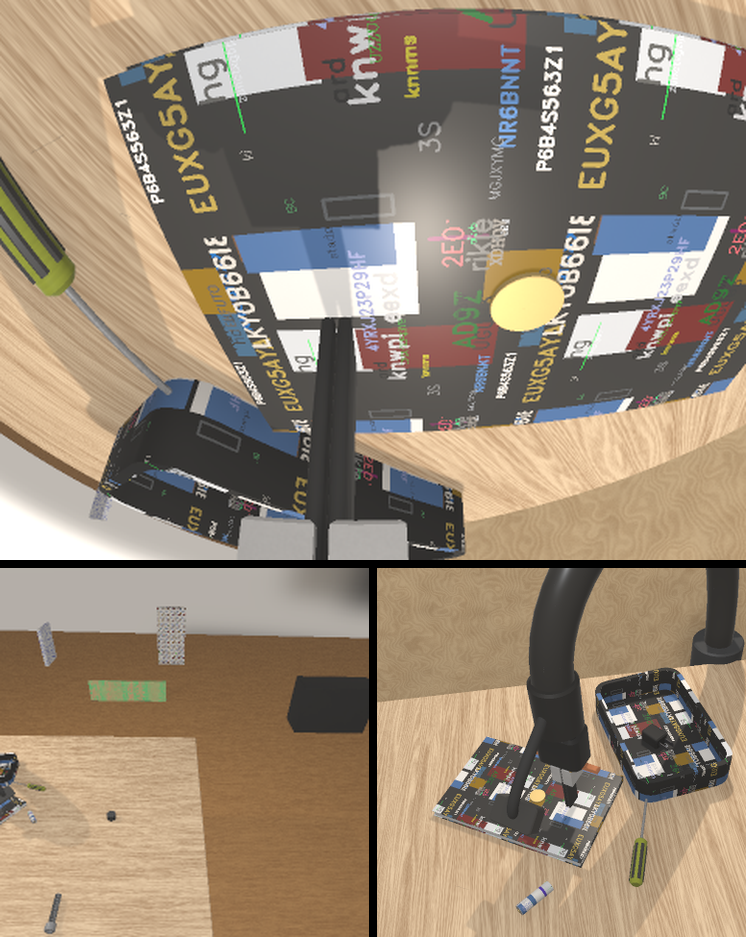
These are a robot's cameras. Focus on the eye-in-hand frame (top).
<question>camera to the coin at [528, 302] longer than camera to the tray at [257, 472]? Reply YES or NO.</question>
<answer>NO</answer>
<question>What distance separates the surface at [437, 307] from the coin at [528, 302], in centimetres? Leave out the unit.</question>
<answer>2.6</answer>
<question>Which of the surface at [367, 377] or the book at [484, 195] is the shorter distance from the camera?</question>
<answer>book at [484, 195]</answer>
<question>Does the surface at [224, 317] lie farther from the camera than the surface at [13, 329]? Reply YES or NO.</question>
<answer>NO</answer>
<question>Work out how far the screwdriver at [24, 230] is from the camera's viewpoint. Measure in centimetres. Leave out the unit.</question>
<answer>10.3</answer>
